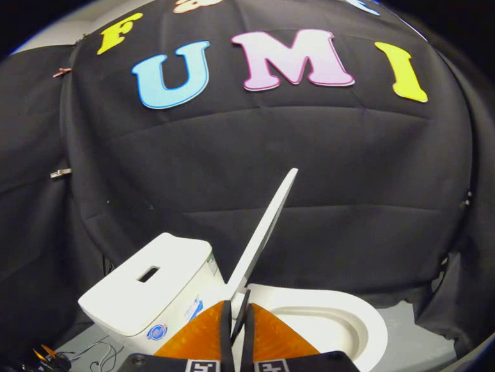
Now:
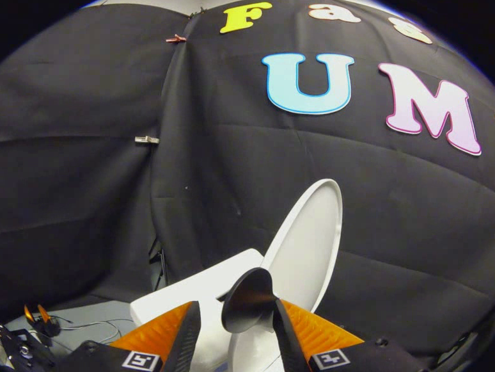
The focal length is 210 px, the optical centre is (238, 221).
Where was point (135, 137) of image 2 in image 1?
[51, 174]
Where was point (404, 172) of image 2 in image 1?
[275, 124]
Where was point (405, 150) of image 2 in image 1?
[269, 104]
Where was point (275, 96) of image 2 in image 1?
[147, 99]
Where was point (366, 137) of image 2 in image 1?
[231, 106]
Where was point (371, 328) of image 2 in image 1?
[319, 271]
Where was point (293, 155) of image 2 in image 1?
[174, 144]
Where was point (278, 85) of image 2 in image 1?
[147, 89]
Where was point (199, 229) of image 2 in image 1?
[131, 234]
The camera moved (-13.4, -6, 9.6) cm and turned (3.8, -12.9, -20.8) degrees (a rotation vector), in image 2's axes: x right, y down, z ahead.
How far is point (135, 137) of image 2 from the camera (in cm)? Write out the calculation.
Same point in image 1: (51, 174)
Lens distortion: too large to triangulate
Estimated depth ≈ 77.1 cm
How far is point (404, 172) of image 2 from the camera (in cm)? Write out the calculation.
Same point in image 1: (275, 124)
Lens distortion: too large to triangulate
Estimated depth ≈ 45.6 cm
